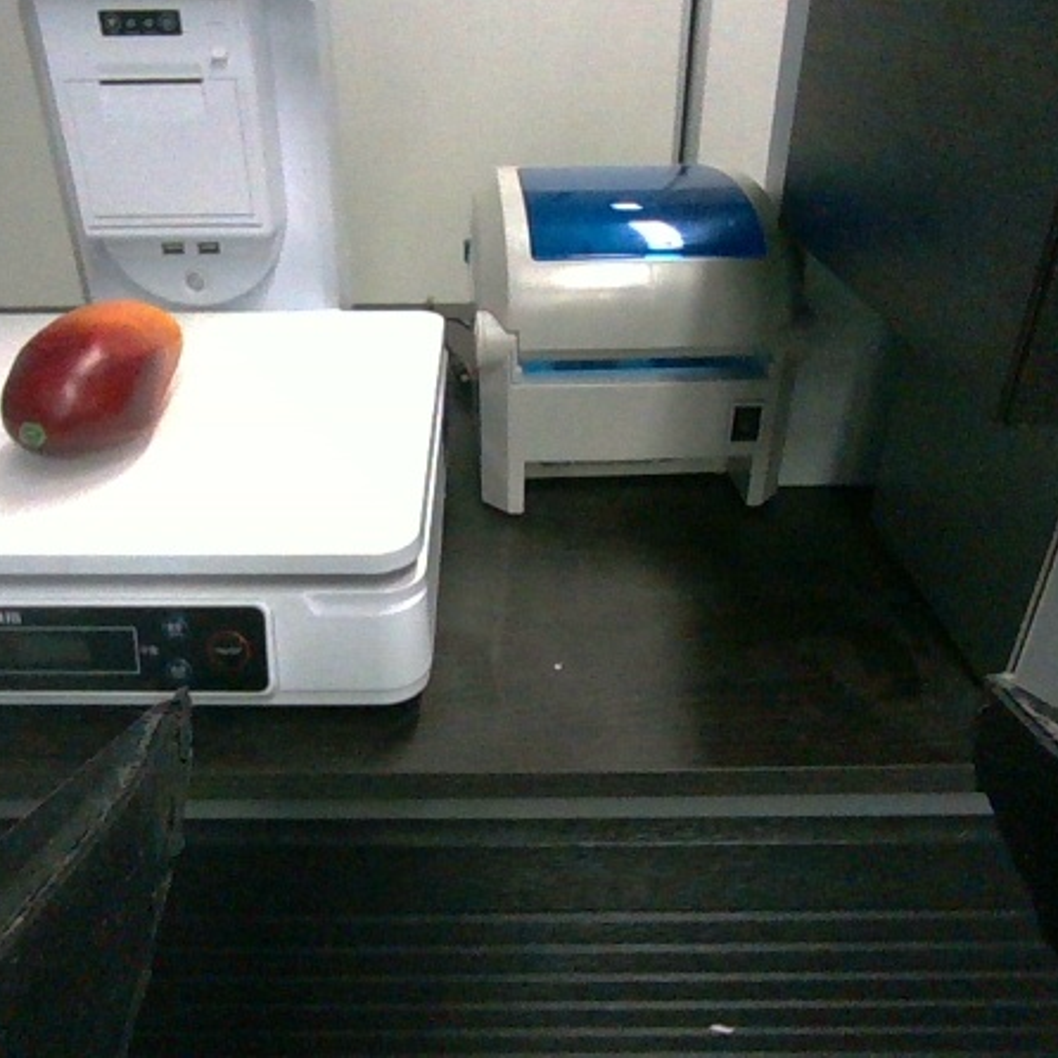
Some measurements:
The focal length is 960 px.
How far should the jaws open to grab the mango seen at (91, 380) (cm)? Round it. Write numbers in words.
seven centimetres
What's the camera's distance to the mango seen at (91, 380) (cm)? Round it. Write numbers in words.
forty centimetres
